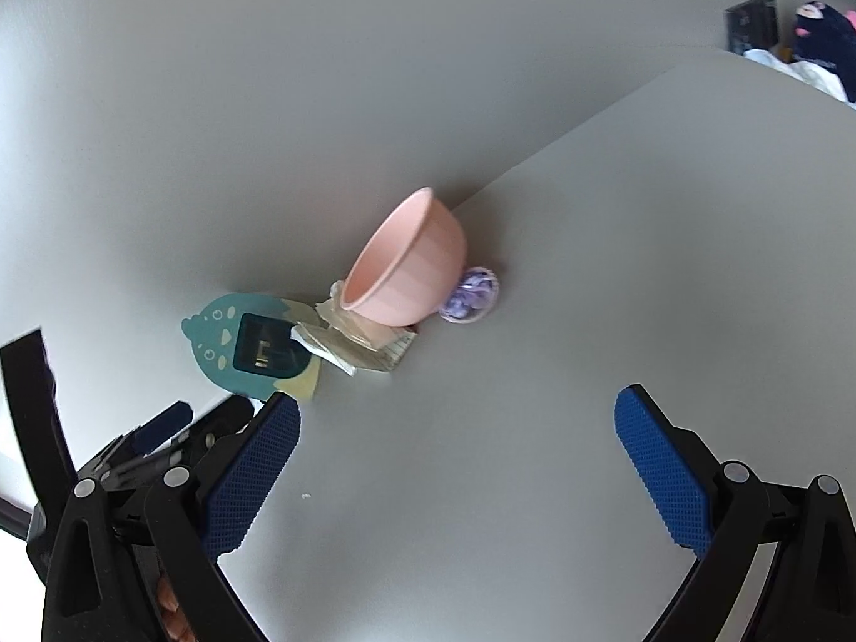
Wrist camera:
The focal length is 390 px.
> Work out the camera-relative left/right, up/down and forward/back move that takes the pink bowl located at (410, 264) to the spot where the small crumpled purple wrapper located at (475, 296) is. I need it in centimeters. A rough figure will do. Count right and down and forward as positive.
(4, 2, 3)
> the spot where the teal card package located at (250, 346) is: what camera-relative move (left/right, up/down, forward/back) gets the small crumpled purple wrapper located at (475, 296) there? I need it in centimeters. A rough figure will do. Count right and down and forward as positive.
(-16, 4, 1)
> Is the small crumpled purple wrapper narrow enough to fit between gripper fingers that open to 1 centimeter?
No
